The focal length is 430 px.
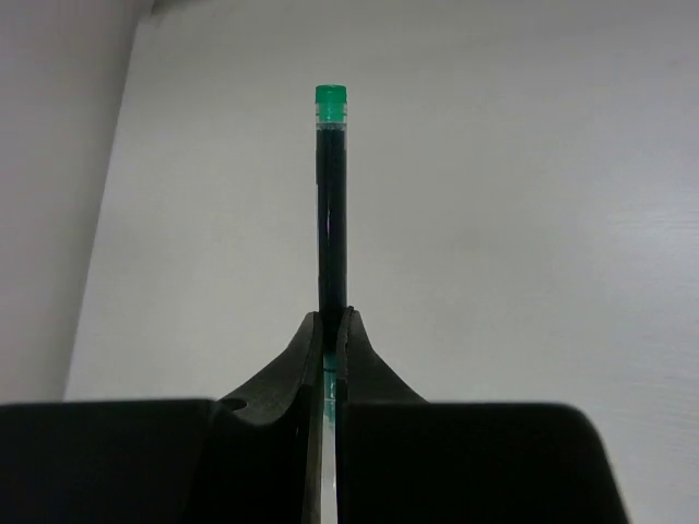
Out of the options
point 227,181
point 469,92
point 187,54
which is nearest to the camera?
point 469,92

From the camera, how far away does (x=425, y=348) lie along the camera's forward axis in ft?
1.163

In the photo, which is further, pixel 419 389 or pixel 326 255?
pixel 419 389

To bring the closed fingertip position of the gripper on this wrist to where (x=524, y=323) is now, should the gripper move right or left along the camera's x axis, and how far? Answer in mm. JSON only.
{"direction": "right", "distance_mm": 134}

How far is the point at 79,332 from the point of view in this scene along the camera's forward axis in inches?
23.75

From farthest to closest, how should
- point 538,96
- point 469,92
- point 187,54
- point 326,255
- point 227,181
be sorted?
point 187,54 → point 227,181 → point 469,92 → point 538,96 → point 326,255

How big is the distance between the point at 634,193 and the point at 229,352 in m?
0.391

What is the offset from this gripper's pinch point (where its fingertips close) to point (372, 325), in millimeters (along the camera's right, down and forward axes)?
(24, 34, 231)

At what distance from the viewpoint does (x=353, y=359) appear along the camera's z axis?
0.098 meters

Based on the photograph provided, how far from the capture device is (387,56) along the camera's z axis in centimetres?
41.8

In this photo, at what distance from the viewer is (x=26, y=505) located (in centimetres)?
3.0

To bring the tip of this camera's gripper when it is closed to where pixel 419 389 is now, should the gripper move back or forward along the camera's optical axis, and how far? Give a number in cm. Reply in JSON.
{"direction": "forward", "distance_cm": 20.3}

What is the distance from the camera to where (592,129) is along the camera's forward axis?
1.039 feet

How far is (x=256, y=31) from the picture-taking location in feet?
1.697

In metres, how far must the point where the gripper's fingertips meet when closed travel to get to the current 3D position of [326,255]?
0.027

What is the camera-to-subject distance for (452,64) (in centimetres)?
38.1

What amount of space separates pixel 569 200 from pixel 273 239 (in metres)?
0.279

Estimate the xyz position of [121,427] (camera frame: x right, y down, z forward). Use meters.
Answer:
(-0.018, 0.012, 0.033)

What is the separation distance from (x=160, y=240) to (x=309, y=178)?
0.763ft

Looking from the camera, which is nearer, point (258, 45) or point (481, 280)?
point (481, 280)

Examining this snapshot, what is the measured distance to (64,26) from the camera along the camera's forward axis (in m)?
0.602

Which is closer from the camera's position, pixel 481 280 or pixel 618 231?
pixel 618 231

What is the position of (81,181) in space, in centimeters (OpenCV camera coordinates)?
(-40.2, -12.4, 63.6)

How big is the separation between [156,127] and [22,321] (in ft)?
1.066

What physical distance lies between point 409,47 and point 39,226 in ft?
1.792

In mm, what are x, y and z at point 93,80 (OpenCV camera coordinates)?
(-387, -277, 639)
